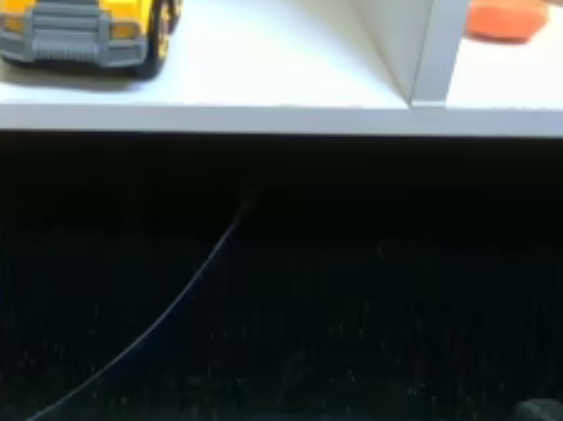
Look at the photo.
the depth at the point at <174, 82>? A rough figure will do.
31 centimetres

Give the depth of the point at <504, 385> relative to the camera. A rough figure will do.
33 centimetres

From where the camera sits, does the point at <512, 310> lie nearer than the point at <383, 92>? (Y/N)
N

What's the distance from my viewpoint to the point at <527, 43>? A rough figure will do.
36 centimetres

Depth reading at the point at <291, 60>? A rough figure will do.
33 centimetres

